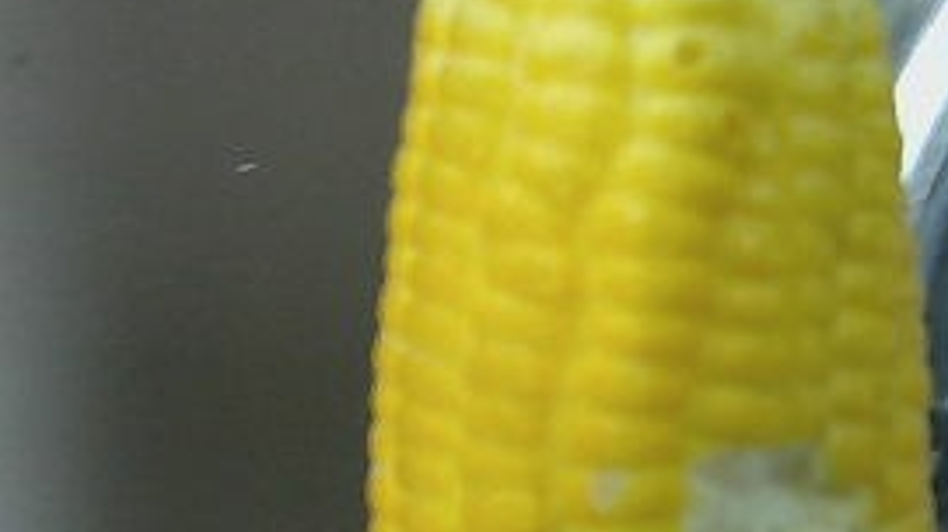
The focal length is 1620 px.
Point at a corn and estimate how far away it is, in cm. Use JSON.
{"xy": [652, 435], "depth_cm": 12.4}
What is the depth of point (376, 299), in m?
0.35
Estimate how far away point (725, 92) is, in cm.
12.2
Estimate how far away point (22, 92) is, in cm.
33.7
